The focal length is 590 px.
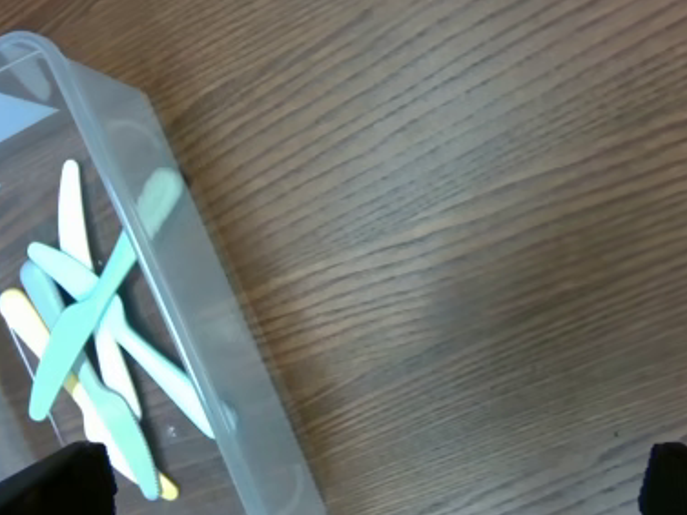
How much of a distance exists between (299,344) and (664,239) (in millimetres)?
217

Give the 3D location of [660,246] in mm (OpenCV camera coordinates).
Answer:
(172, -6, 312)

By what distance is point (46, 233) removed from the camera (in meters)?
0.394

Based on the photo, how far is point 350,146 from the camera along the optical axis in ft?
1.131

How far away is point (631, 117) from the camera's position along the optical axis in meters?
0.309

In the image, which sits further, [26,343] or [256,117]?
[26,343]

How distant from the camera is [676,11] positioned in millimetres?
298

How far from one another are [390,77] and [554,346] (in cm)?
17.9

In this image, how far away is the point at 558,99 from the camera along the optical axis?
0.316 m

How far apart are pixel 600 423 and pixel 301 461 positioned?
0.179m

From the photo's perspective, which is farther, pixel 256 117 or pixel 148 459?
pixel 148 459

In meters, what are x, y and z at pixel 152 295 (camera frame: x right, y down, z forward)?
(-0.121, 0.024, 0.380)

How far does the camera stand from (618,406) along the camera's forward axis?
32.6 centimetres

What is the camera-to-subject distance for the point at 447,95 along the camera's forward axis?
12.95 inches

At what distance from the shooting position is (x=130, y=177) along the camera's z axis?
0.291m

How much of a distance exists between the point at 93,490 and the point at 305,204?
0.892 feet

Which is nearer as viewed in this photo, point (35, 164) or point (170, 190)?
point (170, 190)

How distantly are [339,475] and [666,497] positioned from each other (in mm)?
304

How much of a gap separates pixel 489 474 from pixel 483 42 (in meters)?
0.249

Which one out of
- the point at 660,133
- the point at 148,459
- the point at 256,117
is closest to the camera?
the point at 660,133

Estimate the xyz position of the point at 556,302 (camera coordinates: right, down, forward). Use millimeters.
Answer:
(120, 26, 328)

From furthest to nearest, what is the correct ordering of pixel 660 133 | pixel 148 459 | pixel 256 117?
pixel 148 459
pixel 256 117
pixel 660 133

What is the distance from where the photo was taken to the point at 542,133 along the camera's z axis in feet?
1.049
